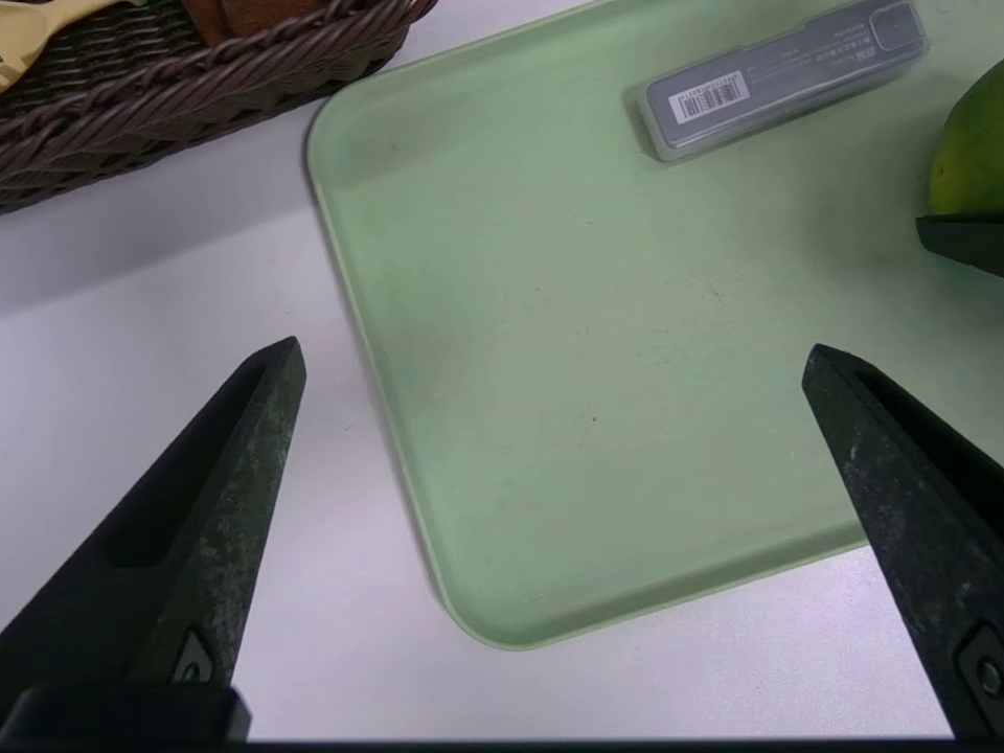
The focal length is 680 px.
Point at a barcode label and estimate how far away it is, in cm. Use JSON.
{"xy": [722, 92], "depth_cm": 29.7}
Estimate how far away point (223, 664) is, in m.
0.084
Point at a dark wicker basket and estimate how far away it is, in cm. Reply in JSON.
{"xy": [131, 92], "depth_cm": 22.8}
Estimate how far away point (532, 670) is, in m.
0.305
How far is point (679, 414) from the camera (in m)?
0.307
